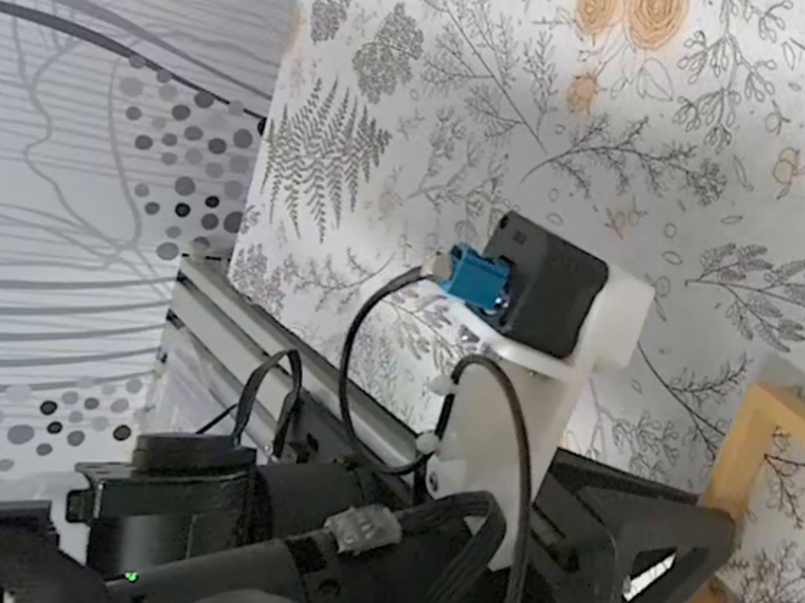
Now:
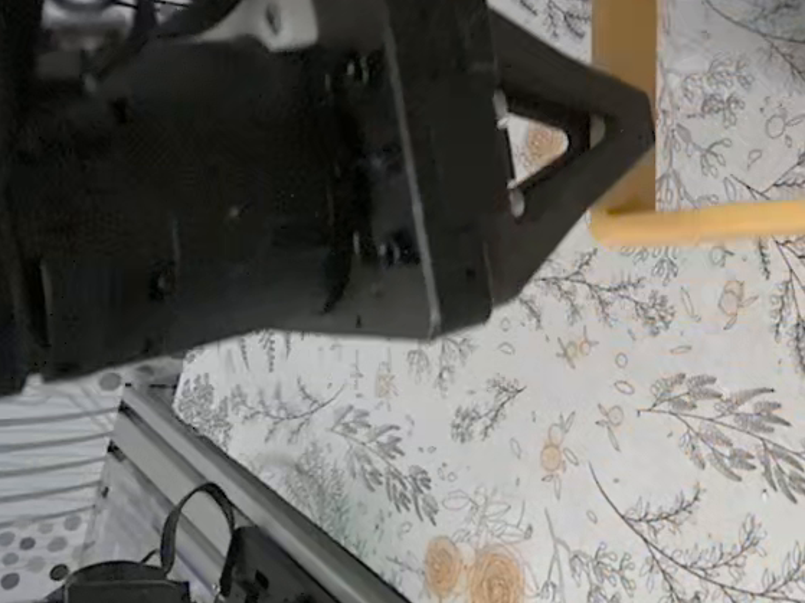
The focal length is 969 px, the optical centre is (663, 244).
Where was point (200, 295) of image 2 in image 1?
moved
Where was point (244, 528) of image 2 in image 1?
[301, 399]
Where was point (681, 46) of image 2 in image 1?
out of view
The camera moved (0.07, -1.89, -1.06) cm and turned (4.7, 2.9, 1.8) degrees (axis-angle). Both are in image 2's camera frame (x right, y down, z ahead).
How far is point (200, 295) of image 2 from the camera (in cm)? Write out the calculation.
Same point in image 1: it moved, so can't triangulate
Depth ~ 18.6 cm
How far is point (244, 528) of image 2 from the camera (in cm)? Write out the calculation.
Same point in image 1: (301, 399)
Lens distortion: small, but non-square pixels can throw off triangulation
Depth ~ 58.7 cm
